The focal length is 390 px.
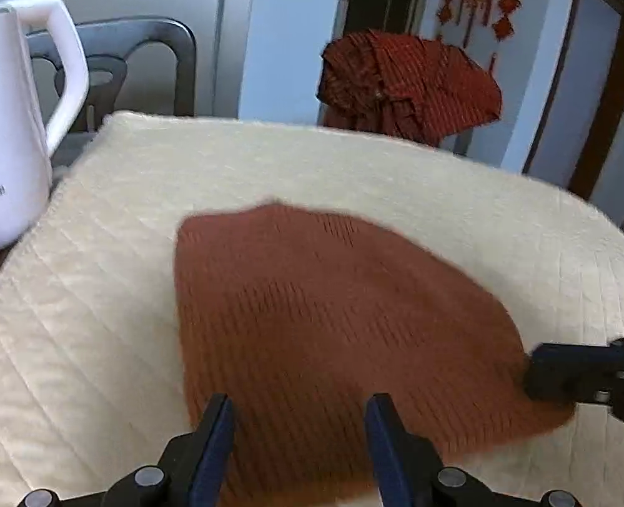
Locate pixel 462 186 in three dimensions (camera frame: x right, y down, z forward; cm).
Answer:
(20.7, -9.6, 49.9)

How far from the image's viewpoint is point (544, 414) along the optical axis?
0.139 meters

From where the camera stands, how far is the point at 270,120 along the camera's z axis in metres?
2.028

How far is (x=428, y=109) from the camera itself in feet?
3.023

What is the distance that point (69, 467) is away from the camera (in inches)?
4.79

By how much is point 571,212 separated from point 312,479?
2.096 ft

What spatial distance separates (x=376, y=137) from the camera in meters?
0.611

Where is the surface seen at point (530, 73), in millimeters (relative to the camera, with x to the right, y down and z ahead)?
(1405, -1206, 2007)

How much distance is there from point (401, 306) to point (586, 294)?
278 mm

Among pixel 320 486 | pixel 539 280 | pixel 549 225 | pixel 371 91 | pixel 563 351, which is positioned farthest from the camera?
pixel 371 91

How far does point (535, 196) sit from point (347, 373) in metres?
0.568

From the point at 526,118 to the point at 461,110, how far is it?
1.719 meters

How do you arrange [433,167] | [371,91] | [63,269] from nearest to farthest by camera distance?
[63,269]
[433,167]
[371,91]

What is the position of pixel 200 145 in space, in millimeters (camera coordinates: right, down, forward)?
(-135, -136, 451)

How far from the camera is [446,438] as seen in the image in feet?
0.426

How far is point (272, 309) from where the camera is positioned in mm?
173

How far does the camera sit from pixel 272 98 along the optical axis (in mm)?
1948

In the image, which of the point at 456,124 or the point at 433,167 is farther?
the point at 456,124

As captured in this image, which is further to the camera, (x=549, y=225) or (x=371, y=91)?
(x=371, y=91)

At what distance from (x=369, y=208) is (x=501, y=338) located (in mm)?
218

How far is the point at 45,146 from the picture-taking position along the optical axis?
28.7 cm

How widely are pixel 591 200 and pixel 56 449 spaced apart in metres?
3.621

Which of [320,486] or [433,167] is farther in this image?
[433,167]
